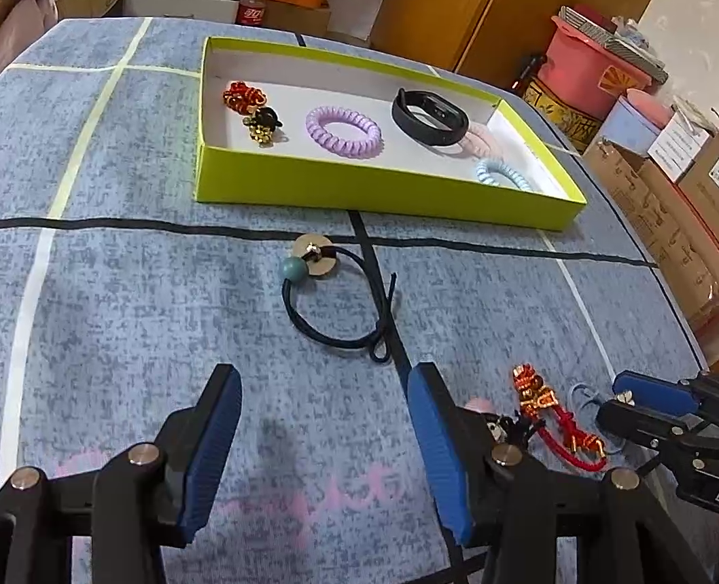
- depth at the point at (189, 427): 8cm.
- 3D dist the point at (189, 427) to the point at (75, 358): 8cm.
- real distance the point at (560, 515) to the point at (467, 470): 2cm.
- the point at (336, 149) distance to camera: 25cm.
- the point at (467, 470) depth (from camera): 8cm.
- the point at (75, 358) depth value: 13cm.
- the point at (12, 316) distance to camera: 12cm.
